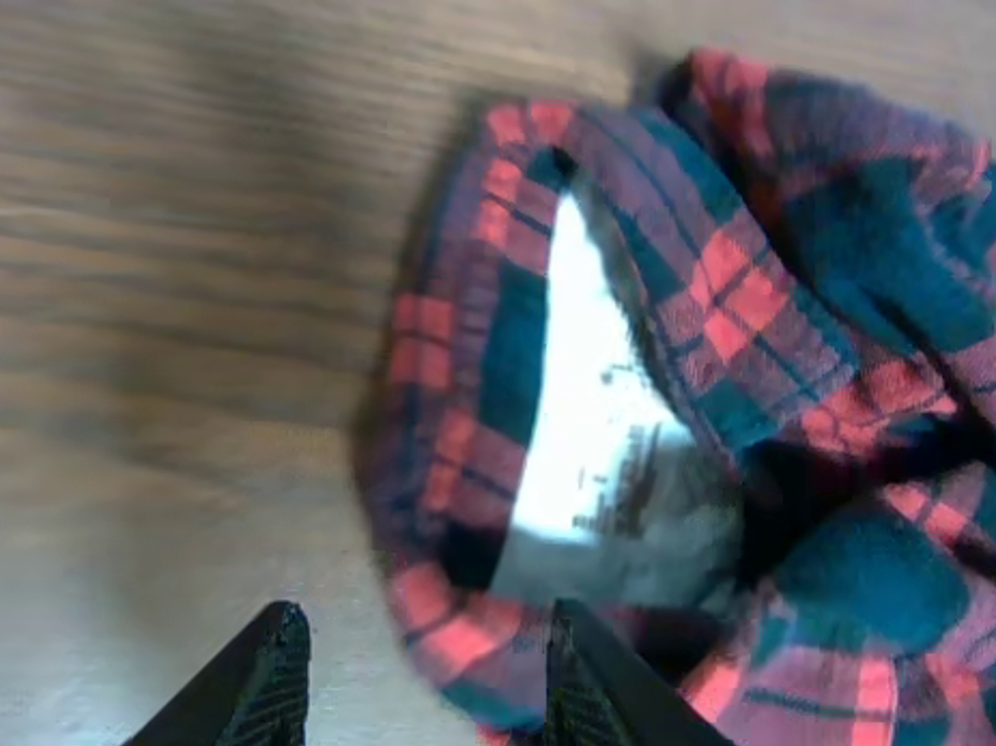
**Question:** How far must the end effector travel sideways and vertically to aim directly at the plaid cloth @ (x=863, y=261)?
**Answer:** 10.3 cm to the right, 2.9 cm up.

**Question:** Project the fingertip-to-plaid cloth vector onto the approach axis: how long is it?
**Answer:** 8.4 cm.

